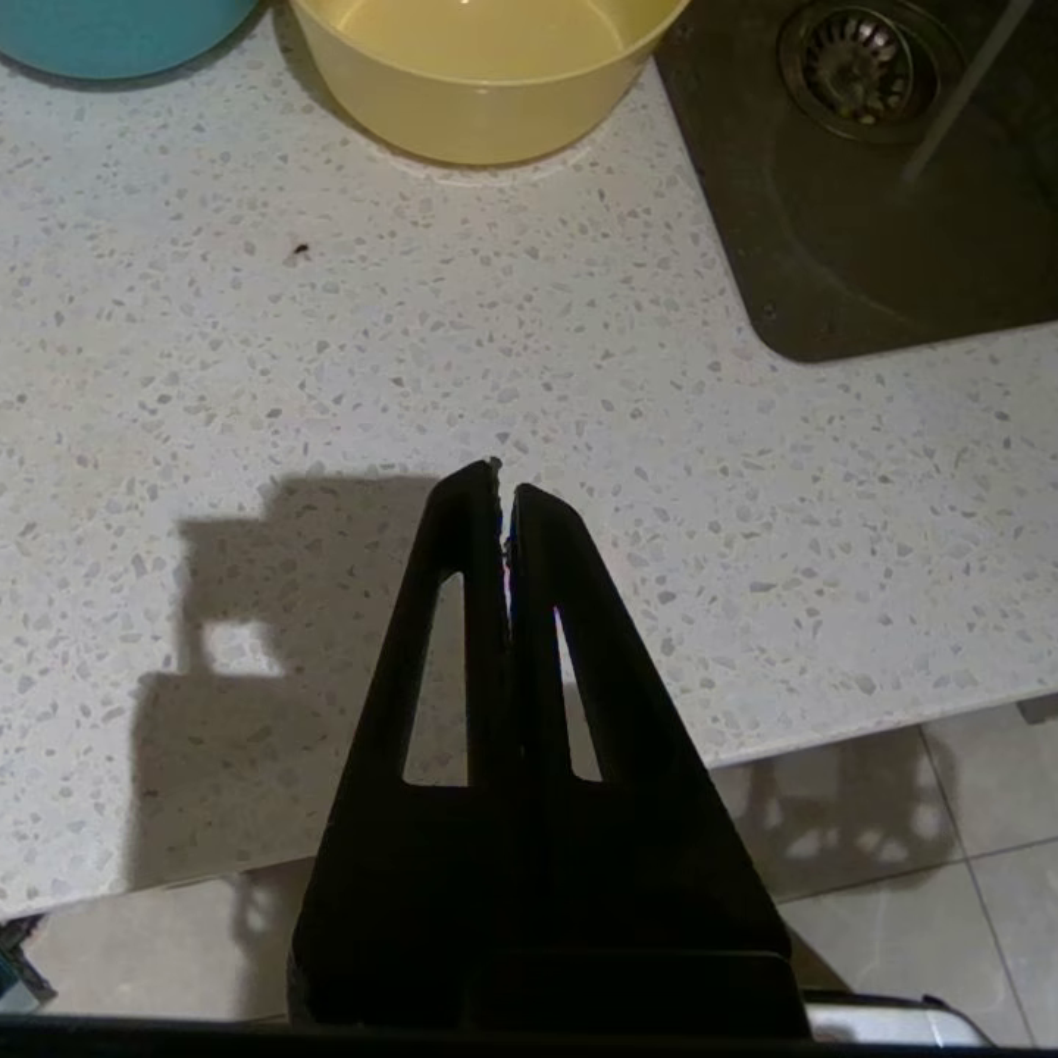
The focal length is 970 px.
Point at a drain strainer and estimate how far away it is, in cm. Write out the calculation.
Pixel: (866, 53)
Endpoints: (782, 71), (961, 71)
Size in the image = 961 − 782 = 179 px
Physical size ≈ 5.9 cm
Depth = focal length × physical size ÷ size in the image = 970 × 5.9 ÷ 179 = 32.0 cm
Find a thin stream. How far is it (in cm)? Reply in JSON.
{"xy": [977, 75], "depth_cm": 30.9}
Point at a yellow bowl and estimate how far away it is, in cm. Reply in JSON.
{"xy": [494, 97], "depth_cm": 25.6}
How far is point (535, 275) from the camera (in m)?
0.279
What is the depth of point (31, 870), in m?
0.224
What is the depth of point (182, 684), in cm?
24.0
